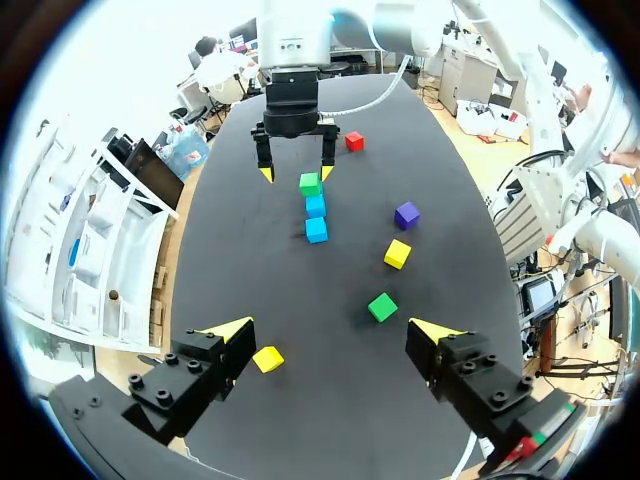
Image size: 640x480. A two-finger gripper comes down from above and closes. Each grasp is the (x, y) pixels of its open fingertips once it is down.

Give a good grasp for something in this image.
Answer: [[382, 249], [410, 264]]

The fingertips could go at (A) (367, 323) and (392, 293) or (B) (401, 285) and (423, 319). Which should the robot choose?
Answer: A

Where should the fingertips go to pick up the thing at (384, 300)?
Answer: [[367, 320], [395, 297]]

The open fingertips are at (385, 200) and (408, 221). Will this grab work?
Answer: No

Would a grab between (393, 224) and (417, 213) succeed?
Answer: Yes

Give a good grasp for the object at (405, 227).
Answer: [[385, 223], [422, 210]]

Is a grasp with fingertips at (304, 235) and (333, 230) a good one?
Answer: Yes

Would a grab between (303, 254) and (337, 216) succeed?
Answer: Yes

